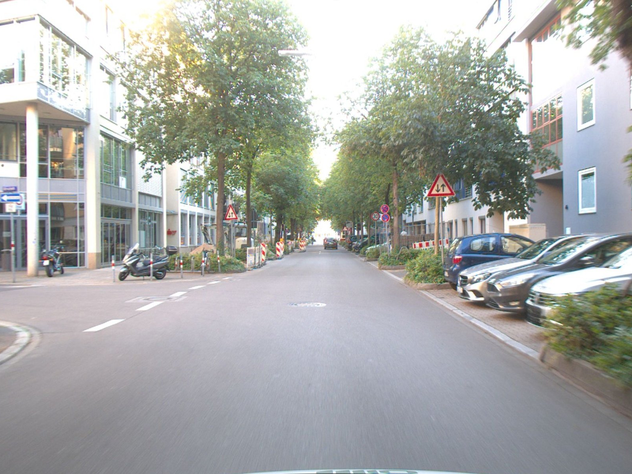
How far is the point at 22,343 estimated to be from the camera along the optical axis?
30.7ft

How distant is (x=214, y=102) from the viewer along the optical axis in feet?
83.7

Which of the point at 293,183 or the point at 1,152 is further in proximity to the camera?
the point at 293,183

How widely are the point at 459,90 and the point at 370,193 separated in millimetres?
33545

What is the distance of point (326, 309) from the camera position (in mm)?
13153

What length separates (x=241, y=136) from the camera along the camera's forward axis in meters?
27.2

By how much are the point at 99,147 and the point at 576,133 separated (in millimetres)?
21452

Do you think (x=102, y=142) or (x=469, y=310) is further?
(x=102, y=142)

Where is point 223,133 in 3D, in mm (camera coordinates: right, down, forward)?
(-4372, -4677, 30408)

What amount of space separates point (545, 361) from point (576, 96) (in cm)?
1778

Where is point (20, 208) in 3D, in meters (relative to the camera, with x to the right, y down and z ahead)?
(-10.77, -1.00, 23.57)

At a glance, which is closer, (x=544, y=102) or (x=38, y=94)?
(x=38, y=94)

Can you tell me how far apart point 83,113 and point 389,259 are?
15887 millimetres

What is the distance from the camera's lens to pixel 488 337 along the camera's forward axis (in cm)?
985

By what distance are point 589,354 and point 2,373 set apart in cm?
677

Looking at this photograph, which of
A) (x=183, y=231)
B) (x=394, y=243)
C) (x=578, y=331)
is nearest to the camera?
(x=578, y=331)

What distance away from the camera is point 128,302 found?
1530 cm

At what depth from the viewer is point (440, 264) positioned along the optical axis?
18.8 meters

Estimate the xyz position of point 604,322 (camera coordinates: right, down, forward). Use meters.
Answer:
(3.41, 0.97, 7.46)

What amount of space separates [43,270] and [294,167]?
28.7 metres

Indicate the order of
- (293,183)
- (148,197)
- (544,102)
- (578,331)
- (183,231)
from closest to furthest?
(578,331), (544,102), (148,197), (183,231), (293,183)

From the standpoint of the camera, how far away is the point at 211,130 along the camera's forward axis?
25956 millimetres

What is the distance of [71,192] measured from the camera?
30000mm
